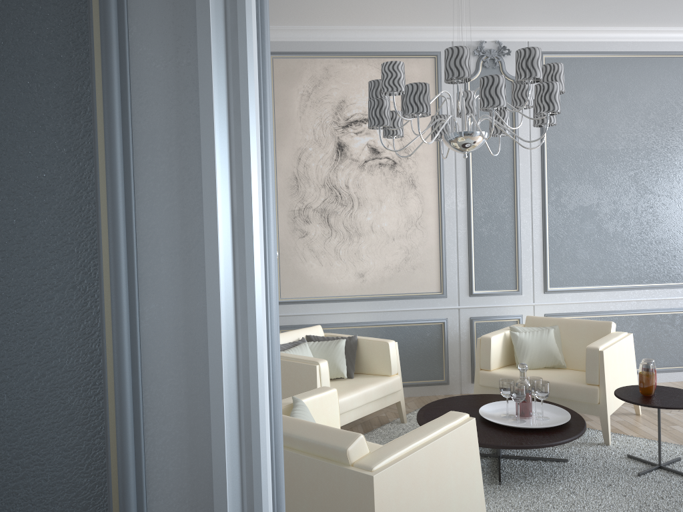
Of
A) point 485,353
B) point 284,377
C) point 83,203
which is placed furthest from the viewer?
point 485,353

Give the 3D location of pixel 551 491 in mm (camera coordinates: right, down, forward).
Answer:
(992, 1161, 2789)

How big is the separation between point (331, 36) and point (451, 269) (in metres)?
1.94

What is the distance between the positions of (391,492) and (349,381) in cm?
190

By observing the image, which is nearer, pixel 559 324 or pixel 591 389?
pixel 591 389

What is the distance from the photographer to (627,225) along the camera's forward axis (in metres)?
4.59

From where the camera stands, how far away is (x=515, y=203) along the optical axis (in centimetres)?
450

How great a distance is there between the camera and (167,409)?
707mm

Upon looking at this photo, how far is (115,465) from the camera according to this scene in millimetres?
696

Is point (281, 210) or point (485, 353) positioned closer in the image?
point (485, 353)

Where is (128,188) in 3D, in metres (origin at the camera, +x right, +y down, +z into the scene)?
(-0.25, -0.07, 0.69)

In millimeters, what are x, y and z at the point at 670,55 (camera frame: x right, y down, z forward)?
(2555, -1476, 4591)

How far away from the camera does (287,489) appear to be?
6.49ft

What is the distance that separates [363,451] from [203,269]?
1.35 meters

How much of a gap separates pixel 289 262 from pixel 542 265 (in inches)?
76.0

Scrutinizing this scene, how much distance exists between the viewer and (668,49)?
4.59 m

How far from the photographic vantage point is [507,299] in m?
4.51

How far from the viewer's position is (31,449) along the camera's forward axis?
0.69 m

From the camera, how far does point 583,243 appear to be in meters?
4.56

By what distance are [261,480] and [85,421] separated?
221mm

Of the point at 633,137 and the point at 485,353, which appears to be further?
the point at 633,137

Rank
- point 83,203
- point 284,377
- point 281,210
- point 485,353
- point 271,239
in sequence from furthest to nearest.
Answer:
point 281,210 > point 485,353 > point 284,377 > point 271,239 > point 83,203

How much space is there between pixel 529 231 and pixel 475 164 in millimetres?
660
